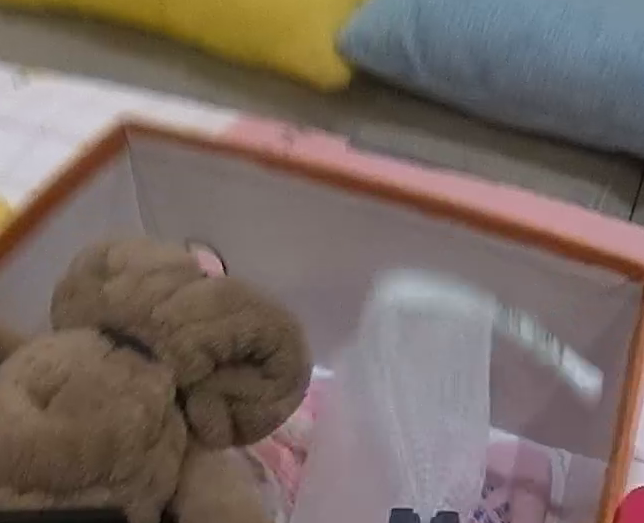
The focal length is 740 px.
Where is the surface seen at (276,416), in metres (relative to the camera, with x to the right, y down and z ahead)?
(-0.013, 0.042, 0.203)

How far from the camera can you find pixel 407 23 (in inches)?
18.67

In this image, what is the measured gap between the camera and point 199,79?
553 millimetres

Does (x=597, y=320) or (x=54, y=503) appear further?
(x=597, y=320)

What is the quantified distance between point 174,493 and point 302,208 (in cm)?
13.3

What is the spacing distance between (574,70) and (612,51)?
0.090 ft

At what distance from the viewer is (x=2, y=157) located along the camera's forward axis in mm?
483

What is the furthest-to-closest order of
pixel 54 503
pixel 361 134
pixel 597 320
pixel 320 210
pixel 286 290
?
1. pixel 361 134
2. pixel 286 290
3. pixel 320 210
4. pixel 597 320
5. pixel 54 503

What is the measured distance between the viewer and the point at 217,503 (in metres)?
0.177

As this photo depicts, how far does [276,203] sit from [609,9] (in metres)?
0.293

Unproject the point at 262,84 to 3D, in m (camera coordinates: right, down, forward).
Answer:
(-0.045, -0.130, 0.540)

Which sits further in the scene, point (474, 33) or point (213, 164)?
point (474, 33)

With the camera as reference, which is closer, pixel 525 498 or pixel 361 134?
pixel 525 498

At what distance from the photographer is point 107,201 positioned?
0.300 m

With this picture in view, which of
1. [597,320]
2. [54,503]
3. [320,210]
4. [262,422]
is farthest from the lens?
[320,210]

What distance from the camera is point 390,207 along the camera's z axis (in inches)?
10.36

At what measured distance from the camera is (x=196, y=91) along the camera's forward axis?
0.547 metres

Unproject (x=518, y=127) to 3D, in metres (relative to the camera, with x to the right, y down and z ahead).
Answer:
(0.129, -0.092, 0.486)

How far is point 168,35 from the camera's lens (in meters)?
0.561

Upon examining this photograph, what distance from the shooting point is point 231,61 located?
55.9 centimetres

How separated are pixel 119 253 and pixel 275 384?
0.198 ft

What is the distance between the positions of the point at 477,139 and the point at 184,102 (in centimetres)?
20.8

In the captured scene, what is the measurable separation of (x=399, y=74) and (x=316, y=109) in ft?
0.219
